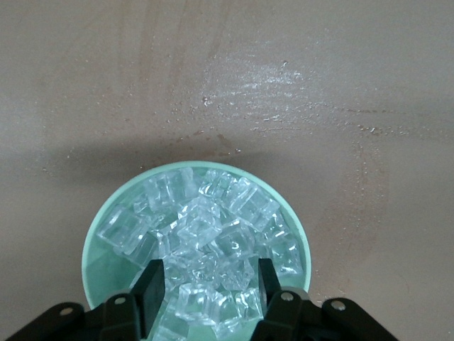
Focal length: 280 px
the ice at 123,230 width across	1.0 in.
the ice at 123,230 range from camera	6.5 in.
